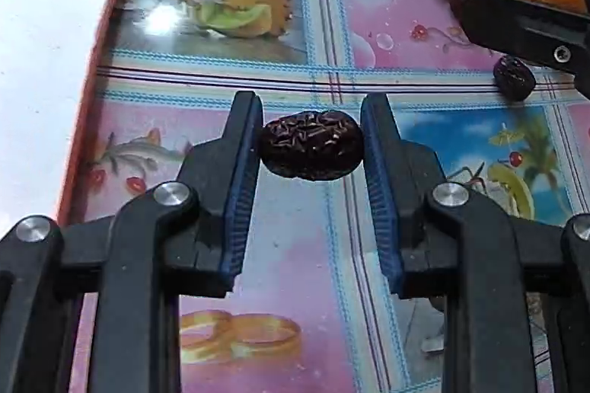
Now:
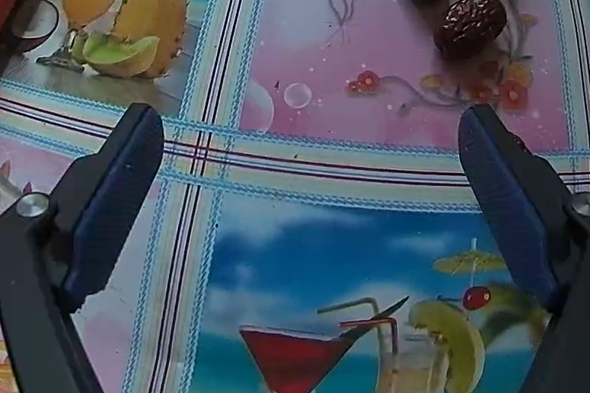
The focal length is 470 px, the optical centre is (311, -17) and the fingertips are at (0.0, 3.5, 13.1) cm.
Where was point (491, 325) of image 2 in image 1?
[527, 175]
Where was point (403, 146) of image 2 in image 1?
[451, 70]
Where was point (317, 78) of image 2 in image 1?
[392, 30]
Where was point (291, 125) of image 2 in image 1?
[387, 61]
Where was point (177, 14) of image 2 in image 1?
out of view
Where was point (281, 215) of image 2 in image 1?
[400, 122]
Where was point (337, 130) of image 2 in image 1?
[414, 62]
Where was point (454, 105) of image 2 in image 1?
[470, 44]
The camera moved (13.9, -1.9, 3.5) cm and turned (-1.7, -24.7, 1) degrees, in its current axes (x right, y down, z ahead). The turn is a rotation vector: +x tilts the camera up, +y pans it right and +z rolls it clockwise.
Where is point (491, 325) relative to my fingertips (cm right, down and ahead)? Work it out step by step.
In image 1: (527, 175)
Lens distortion: noticeable, but triangulation still works here
With the camera's turn undone = (527, 175) rotated by (1.7, 24.7, -1) degrees = (858, 223)
Parallax in x = 858 - 491 = 367 px
Pixels from centre = 858 - 311 = 547 px
Depth = (focal length * move right - pixels from centre * move ahead) / parallax = (470 * 13.9 - 547 * 3.5) / 367 = (6533 - 1914.5) / 367 = 4618.5 / 367 = 12.6 cm
Right of the camera: about 6.4 cm
Down from the camera: about 12.2 cm
Offset = (right, down, depth) - fingertips = (6.4, 12.2, 12.6) - (0.0, 3.5, 13.1) = (6.4, 8.7, -0.5) cm
Would the fingertips close on that exact spot? no
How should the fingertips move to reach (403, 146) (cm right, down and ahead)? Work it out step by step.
In image 1: (451, 70)
Lens distortion: small
With the camera's turn undone = (451, 70) rotated by (1.7, 24.7, -1) degrees = (724, 72)
Parallax in x = 724 - 403 = 321 px
Pixels from centre = 724 - 311 = 413 px
Depth = (focal length * move right - pixels from centre * move ahead) / parallax = (470 * 13.9 - 413 * 3.5) / 321 = (6533 - 1445.5) / 321 = 5087.5 / 321 = 15.8 cm
Right of the camera: about 3.3 cm
Down from the camera: about 5.8 cm
Offset = (right, down, depth) - fingertips = (3.3, 5.8, 15.8) - (0.0, 3.5, 13.1) = (3.3, 2.3, 2.7) cm
Would the fingertips close on that exact spot? no
